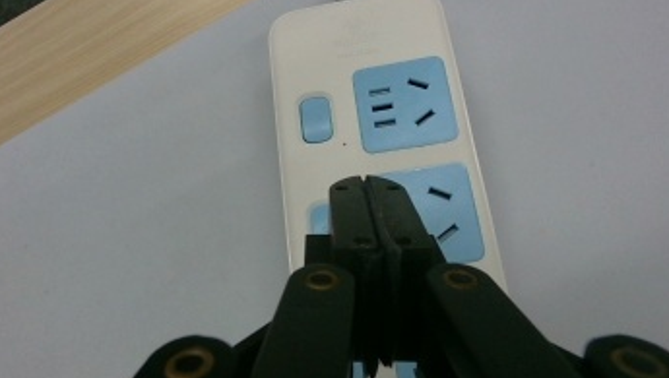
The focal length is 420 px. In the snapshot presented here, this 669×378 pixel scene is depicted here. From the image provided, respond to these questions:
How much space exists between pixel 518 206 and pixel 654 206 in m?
0.05

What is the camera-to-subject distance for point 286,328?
61 mm

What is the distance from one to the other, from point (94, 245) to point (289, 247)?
0.338 ft

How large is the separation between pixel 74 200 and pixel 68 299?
45mm

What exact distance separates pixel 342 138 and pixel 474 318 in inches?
3.95

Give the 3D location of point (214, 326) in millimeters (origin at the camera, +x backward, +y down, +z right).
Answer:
(-174, 57, -50)

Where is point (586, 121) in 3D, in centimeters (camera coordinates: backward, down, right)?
(-17.6, -2.8, 10.5)

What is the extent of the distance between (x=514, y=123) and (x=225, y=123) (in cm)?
12.9

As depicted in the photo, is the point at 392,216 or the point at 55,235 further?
the point at 55,235

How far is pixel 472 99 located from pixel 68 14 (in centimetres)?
24.5

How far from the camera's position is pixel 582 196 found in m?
0.17

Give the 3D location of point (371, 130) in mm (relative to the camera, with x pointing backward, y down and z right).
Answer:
(-153, -21, 13)

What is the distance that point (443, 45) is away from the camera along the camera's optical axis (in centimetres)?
15.7

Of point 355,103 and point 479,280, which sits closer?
point 479,280

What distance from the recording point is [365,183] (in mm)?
125

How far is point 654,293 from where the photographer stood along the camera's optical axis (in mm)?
158

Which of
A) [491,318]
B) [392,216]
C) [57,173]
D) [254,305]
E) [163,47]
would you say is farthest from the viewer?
[163,47]

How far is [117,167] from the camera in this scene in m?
0.20

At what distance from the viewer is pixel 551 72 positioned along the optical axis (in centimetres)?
18.2

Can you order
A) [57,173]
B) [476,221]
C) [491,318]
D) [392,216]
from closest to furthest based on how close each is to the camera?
[491,318] → [392,216] → [476,221] → [57,173]

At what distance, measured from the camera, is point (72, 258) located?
19.0 centimetres

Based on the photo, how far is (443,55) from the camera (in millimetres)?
157

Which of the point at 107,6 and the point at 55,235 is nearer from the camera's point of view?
the point at 55,235
